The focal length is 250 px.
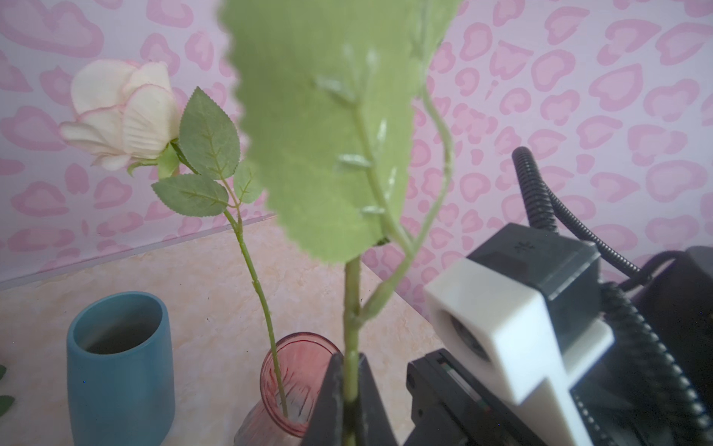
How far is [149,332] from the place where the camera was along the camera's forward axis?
27.5cm

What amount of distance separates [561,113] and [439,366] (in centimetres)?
63.0

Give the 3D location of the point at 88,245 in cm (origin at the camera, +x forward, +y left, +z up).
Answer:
(47.7, 52.8, -4.1)

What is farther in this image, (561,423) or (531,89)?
(531,89)

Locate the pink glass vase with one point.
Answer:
(299, 361)

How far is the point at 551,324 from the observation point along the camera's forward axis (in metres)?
0.073

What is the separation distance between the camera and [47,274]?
0.428 meters

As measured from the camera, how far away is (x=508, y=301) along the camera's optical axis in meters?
0.072

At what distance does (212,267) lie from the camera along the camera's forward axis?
578 millimetres

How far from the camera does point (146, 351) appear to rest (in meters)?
0.227

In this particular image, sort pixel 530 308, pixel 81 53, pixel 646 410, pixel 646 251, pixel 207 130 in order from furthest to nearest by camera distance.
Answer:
pixel 646 251
pixel 81 53
pixel 207 130
pixel 646 410
pixel 530 308

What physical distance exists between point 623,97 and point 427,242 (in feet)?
1.586

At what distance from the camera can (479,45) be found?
598 mm

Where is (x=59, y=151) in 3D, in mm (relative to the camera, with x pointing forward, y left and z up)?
(379, 469, 106)

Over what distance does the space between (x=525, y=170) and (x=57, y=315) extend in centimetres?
64.3

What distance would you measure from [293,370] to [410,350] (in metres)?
0.413

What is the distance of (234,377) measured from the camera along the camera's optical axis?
0.428 m

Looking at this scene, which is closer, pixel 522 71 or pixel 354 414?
pixel 354 414
